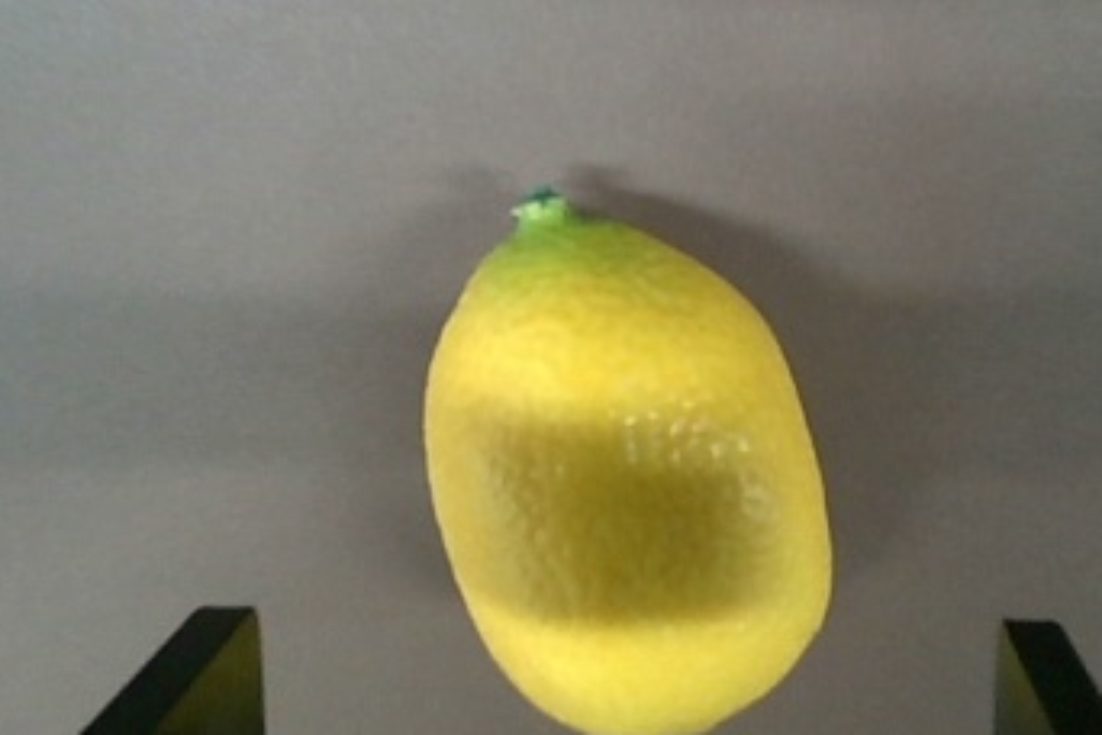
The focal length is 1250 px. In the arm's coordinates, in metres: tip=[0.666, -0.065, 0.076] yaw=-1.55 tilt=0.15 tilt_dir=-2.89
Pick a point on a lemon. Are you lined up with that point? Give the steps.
Lemon: pixel (626, 478)
Where the gripper would land: (634, 594)
Gap right in the image ≈ 0.000 m
Gap up in the image ≈ 0.017 m
Image right, in the arm's axes = (cos(yaw), sin(yaw)) = (cos(-1.55), sin(-1.55)) = (0.021, -1.000)
Image up, in the arm's axes = (-sin(yaw), cos(yaw)) = (1.000, 0.021)
Move = gap right · image right + gap up · image up = 0.000 · (0.021, -1.000) + 0.017 · (1.000, 0.021) = (0.017, 0.000) m
Goal = tip + move = (0.666, -0.065) + (0.017, 0.000) = (0.683, -0.065) m
Distance to move = √(0.017² + 0.000²) = 0.017 m
Lined up (within 0.02 m)? 0.017 < 0.02, so yes
